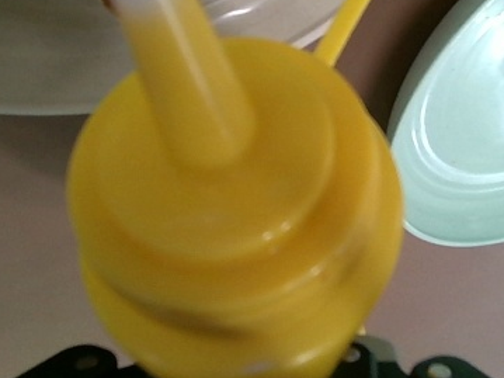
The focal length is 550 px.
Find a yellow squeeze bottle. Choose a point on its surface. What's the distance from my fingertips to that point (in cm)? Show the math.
Where the fingertips would meet: pixel (292, 314), depth ≈ 16.4 cm
Yellow squeeze bottle: pixel (235, 201), depth ≈ 9.5 cm
Ahead = object depth − fingertip depth = 9.5 − 16.4 = -6.9 cm
Right of the fingertips ≈ -0.5 cm
Down from the fingertips ≈ -4.5 cm
Straight-line distance = √(ahead² + right² + down²) = √((-6.9)² + (-0.5)² + (-4.5)²) = 8.3 cm
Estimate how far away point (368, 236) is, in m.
0.098
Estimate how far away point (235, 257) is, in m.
0.090
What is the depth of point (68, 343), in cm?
27.3
